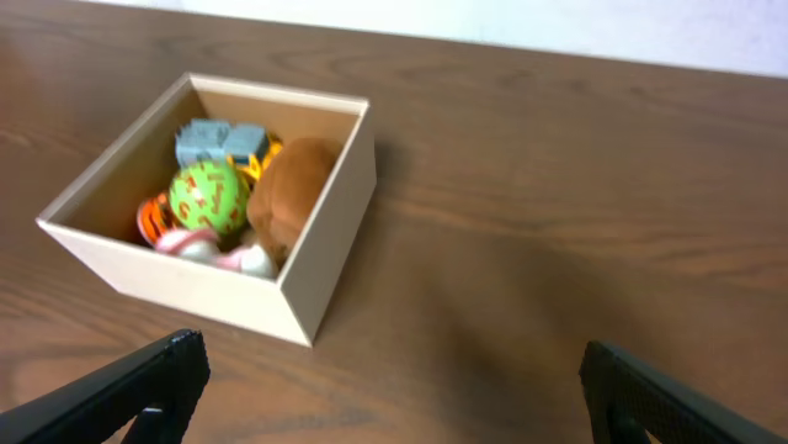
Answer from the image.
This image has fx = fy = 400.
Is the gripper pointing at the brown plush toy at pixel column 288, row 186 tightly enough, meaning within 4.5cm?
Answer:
Nope.
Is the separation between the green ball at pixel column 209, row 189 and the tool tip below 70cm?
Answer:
Yep.
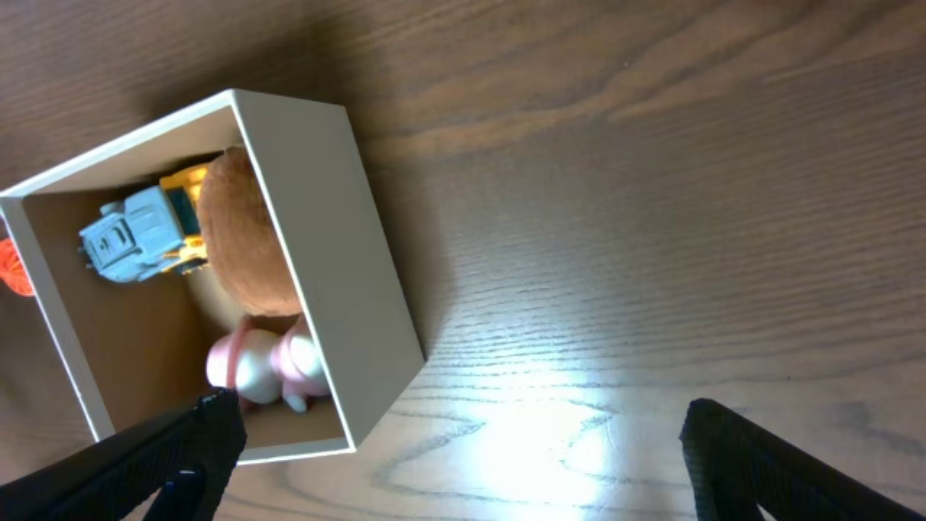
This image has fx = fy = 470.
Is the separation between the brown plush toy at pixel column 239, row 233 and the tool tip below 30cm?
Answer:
Yep.
